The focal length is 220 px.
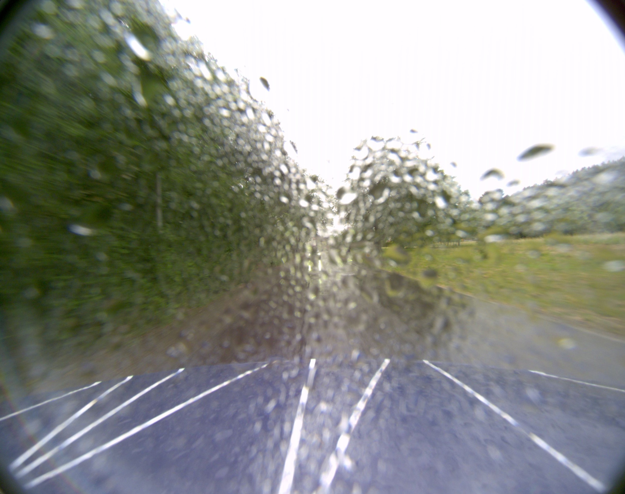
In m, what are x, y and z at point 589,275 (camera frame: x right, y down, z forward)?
(7.42, 0.69, 5.91)

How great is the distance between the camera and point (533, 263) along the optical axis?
8776 millimetres

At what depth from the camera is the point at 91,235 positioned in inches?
104

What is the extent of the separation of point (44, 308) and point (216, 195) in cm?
419

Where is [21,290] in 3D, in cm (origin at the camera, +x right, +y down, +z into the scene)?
(-338, 47, 254)

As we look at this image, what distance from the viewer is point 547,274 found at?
6615mm

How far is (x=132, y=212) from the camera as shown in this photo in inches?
184

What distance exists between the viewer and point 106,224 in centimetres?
336

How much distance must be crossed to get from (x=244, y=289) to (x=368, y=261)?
52.2 ft

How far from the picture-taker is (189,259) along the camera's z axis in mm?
6029

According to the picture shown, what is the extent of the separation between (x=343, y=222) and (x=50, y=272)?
28446 mm

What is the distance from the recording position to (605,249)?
11.7 meters

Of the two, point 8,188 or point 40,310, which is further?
point 40,310

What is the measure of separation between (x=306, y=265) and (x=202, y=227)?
47.5 ft

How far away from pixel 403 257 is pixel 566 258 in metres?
9.02

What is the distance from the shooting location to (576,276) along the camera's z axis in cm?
597

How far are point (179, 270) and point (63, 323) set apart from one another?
108 inches

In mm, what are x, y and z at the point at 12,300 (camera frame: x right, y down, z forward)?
(-3172, 539, 2311)

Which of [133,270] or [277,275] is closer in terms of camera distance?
[133,270]

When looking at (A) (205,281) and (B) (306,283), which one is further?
(B) (306,283)

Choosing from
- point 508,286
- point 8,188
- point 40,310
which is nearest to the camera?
point 8,188

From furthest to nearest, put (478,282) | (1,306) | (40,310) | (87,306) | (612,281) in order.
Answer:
(478,282)
(612,281)
(87,306)
(40,310)
(1,306)

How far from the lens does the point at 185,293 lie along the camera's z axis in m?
5.22
